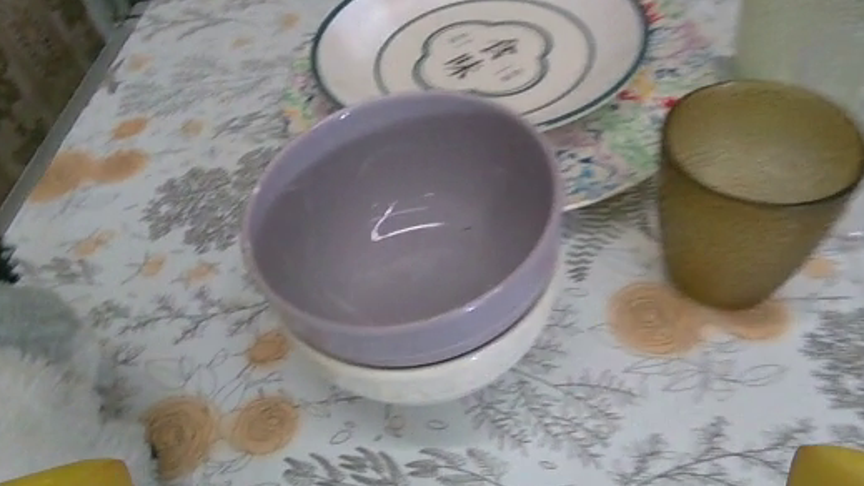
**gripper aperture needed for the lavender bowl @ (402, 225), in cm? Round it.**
11 cm, roughly.

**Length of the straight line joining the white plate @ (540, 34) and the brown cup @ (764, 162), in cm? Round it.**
19 cm

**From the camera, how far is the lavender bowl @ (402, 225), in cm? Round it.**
About 28 cm.

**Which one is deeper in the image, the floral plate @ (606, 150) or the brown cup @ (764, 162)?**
The floral plate is more distant.

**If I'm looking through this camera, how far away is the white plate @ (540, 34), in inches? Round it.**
It's 16 in away.

